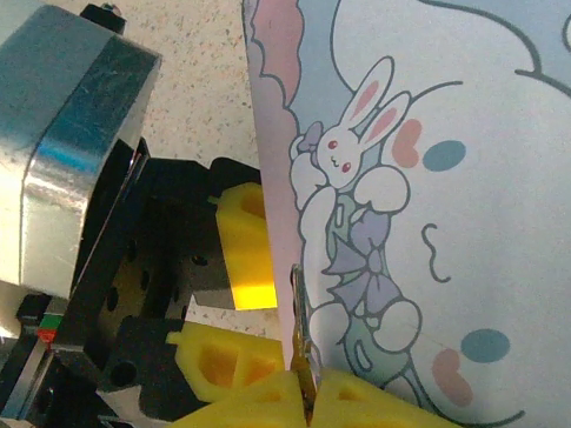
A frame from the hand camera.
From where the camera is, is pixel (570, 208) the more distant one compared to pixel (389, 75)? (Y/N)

N

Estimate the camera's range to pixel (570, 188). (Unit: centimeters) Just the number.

7.0

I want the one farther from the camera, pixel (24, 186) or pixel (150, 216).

pixel (150, 216)

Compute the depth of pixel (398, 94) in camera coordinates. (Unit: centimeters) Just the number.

9.5

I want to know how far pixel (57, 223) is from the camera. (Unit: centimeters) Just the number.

7.3

